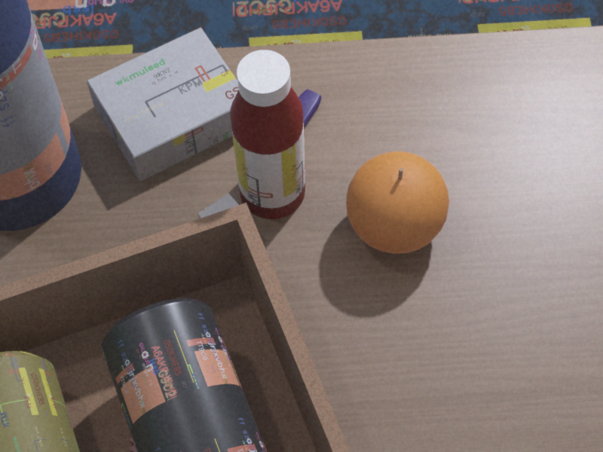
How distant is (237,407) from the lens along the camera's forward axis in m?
0.639

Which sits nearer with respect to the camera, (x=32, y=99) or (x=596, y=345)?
(x=32, y=99)

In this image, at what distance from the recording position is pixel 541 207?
2.538ft

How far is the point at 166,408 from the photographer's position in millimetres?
627

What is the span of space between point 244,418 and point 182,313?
6.7cm

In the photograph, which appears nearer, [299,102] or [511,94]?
[299,102]

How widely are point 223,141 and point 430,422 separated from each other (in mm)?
239

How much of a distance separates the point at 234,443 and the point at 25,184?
0.730 feet

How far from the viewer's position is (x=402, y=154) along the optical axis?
73.3 cm

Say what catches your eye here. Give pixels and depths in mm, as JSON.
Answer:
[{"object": "box", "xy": [166, 102], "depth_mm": 780}]

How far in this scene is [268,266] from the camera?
2.207ft

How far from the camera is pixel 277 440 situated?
0.698 meters

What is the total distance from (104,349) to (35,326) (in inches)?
2.59

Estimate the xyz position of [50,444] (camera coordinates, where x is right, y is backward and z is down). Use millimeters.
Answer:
(-134, -634, 117)

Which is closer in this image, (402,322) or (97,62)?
(402,322)

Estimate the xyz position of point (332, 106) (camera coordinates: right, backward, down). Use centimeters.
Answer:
(2.1, -81.4, -8.2)

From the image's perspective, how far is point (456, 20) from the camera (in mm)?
1725

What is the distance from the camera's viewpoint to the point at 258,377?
717mm
